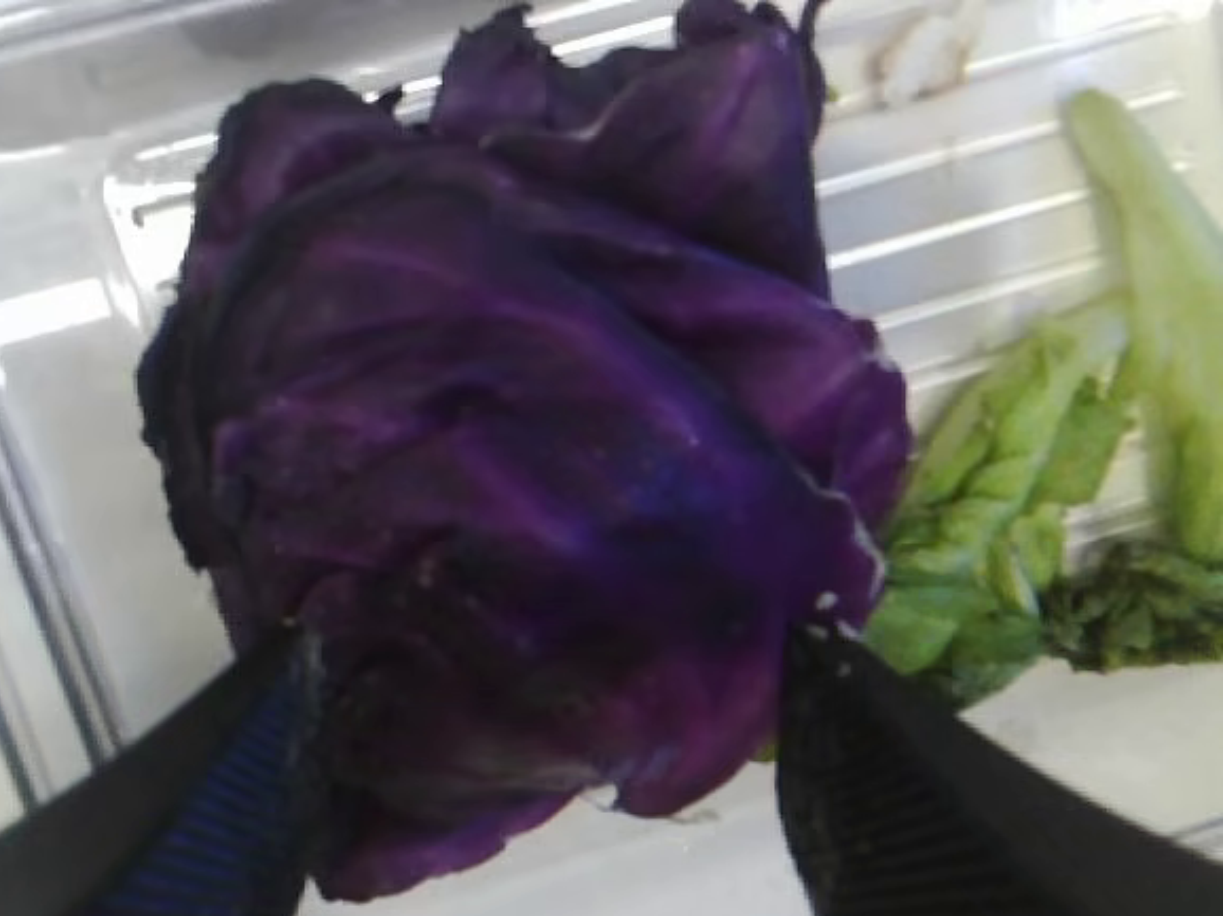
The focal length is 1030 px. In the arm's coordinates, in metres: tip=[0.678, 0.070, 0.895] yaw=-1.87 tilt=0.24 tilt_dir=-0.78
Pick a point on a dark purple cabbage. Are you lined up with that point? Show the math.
Dark purple cabbage: at (523, 447)
Spot straight below the gripper: (546, 665)
Error right in the picture ≈ -0.002 m
Error up in the picture ≈ 0.028 m
Picture right, in the arm's axes = (cos(yaw), sin(yaw)) = (cos(-1.87), sin(-1.87)) = (-0.295, -0.956)
Picture up, in the arm's axes = (-sin(yaw), cos(yaw)) = (0.956, -0.295)
Move = error right × picture right + error up × picture up = -0.002 × (-0.295, -0.956) + 0.028 × (0.956, -0.295) = (0.027, -0.006) m
Goal = tip + move = (0.678, 0.070) + (0.027, -0.006) = (0.705, 0.064) m
Length of the move = √(0.027² + (-0.006)²) = 0.028 m
Lined up (within 0.02 m)? 0.028 ≥ 0.02, so no
